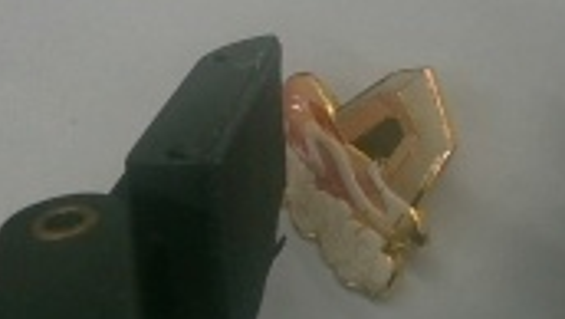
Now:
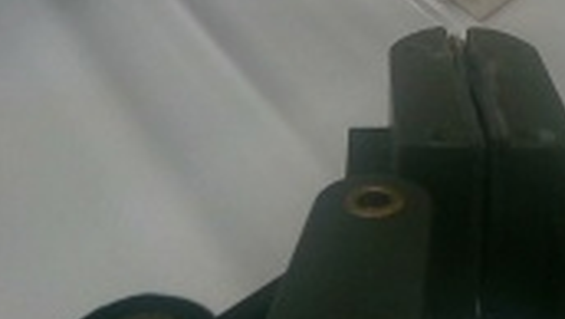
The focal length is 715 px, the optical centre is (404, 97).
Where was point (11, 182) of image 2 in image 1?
out of view
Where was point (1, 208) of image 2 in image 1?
out of view
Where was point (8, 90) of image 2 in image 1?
out of view
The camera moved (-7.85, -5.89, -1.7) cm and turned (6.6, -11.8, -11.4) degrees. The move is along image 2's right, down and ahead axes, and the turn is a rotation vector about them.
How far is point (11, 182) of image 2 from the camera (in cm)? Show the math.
Match in image 1: out of view, so can't triangulate
Estimated depth ≈ 20.9 cm
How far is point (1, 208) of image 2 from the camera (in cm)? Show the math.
Match in image 1: out of view, so can't triangulate
Estimated depth ≈ 20.5 cm
